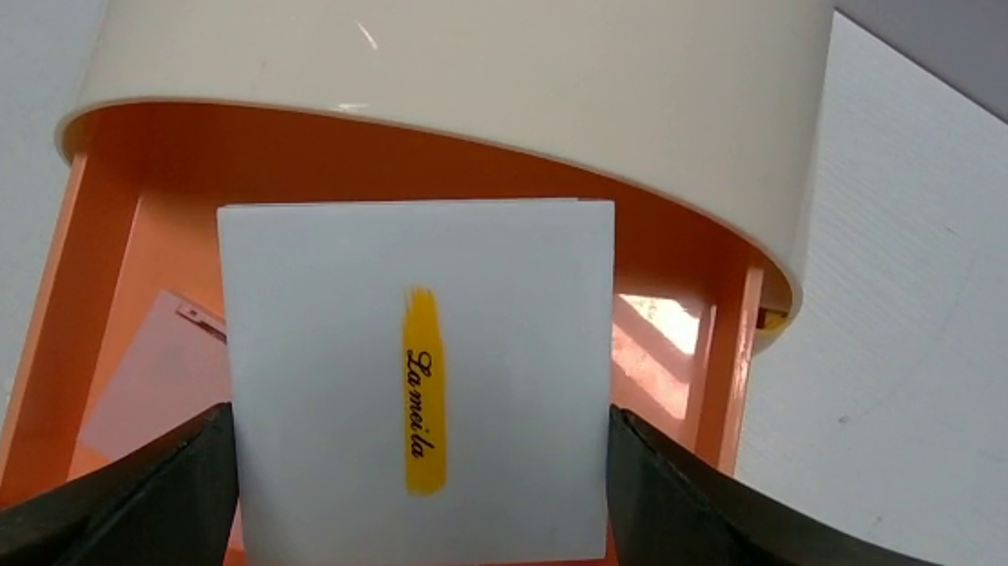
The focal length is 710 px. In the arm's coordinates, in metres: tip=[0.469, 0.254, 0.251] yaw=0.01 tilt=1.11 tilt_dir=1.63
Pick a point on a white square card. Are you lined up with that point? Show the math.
White square card: pixel (421, 280)
Where the gripper would land if it went straight down: (425, 423)
Error right in the picture ≈ 0.002 m
Error up in the picture ≈ 0.024 m
Picture right, in the arm's axes = (cos(yaw), sin(yaw)) = (cos(0.01), sin(0.01)) = (1.000, 0.010)
Picture up, in the arm's axes = (-sin(yaw), cos(yaw)) = (-0.010, 1.000)
Move = error right × picture right + error up × picture up = 0.002 × (1.000, 0.010) + 0.024 × (-0.010, 1.000) = (0.002, 0.024) m
Goal = tip + move = (0.469, 0.254) + (0.002, 0.024) = (0.471, 0.278) m
Length of the move = √(0.002² + 0.024²) = 0.024 m
Lined up (within 0.02 m)? 0.024 ≥ 0.02, so no
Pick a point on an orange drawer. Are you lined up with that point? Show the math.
Orange drawer: pixel (93, 316)
Where the gripper would land if it went straight down: (425, 423)
Error right in the picture ≈ -0.109 m
Error up in the picture ≈ 0.037 m
Picture right, in the arm's axes = (cos(yaw), sin(yaw)) = (cos(0.01), sin(0.01)) = (1.000, 0.010)
Picture up, in the arm's axes = (-sin(yaw), cos(yaw)) = (-0.010, 1.000)
Move = error right × picture right + error up × picture up = -0.109 × (1.000, 0.010) + 0.037 × (-0.010, 1.000) = (-0.109, 0.036) m
Goal = tip + move = (0.469, 0.254) + (-0.109, 0.036) = (0.360, 0.290) m
Length of the move = √((-0.109)² + 0.036²) = 0.115 m
Lined up (within 0.02 m)? 0.115 ≥ 0.02, so no
